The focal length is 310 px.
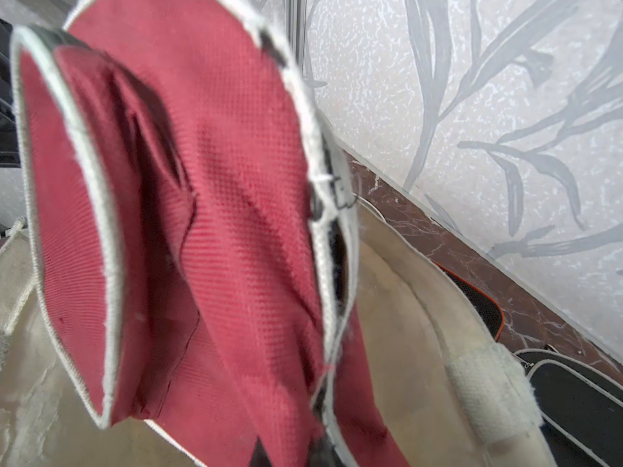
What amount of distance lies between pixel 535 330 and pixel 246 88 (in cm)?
58.4

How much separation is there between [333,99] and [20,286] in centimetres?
71.2

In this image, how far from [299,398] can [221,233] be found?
0.125ft

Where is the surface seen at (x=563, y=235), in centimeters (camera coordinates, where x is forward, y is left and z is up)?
(50.1, -37.6, -0.3)

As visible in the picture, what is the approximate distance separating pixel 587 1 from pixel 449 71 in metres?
0.17

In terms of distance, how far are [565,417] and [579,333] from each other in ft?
0.55

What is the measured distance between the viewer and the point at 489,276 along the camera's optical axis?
55.5cm

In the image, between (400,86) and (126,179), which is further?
(400,86)

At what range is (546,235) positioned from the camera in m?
0.52

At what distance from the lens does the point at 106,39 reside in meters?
0.08

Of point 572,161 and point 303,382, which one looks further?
point 572,161

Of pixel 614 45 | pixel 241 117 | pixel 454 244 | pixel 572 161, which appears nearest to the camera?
pixel 241 117

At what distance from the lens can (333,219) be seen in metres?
0.07

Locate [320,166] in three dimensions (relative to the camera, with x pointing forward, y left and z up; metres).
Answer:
(0.065, -0.001, 0.013)

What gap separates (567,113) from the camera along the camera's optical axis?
17.31 inches

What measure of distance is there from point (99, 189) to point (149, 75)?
27 mm

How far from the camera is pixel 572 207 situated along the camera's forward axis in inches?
18.85

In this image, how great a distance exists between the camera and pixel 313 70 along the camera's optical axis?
779mm

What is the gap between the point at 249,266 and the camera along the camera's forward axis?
2.62 inches

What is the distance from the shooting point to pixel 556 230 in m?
0.51

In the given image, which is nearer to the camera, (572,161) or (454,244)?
(572,161)

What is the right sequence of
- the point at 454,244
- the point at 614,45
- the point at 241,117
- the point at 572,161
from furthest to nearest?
the point at 454,244
the point at 572,161
the point at 614,45
the point at 241,117

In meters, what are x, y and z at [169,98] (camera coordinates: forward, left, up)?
(0.068, 0.032, 0.028)
